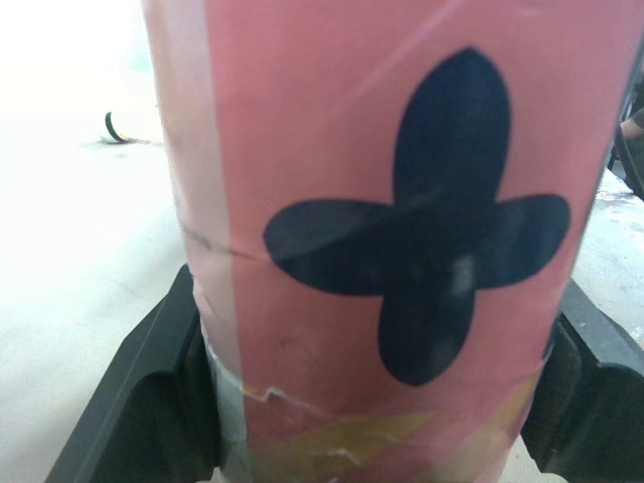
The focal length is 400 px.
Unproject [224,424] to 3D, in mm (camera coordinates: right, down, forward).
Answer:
(-16, 29, 63)

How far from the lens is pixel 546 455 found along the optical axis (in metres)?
0.066

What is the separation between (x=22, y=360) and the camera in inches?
4.51

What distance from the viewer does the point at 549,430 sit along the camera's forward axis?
0.064 meters

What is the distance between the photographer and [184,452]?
6.2 cm

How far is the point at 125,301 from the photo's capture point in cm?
14.0

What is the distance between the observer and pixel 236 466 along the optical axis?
2.50 inches

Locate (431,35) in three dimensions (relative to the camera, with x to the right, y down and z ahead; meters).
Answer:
(0.012, -0.023, 0.043)

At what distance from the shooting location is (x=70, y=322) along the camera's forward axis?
5.12 inches

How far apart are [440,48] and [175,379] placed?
0.056 metres

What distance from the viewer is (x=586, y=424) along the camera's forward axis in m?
0.060

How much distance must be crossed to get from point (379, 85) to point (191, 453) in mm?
62

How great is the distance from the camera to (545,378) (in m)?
0.064

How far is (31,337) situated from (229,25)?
12.6cm

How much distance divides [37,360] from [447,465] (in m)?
0.116

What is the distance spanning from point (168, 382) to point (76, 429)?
13 millimetres

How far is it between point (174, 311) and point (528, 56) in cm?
6.2

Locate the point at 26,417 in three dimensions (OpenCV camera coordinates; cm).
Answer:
(-7.4, 4.4, 9.8)
